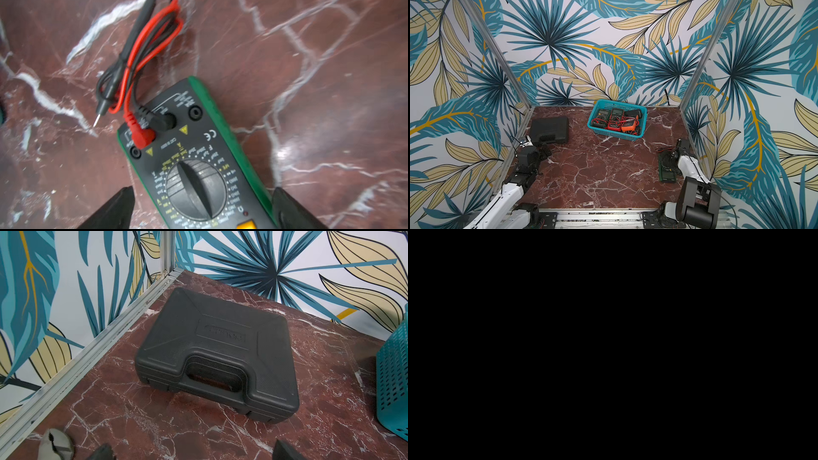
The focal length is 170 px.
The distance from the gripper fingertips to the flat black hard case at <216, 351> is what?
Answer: Something like 6 inches.
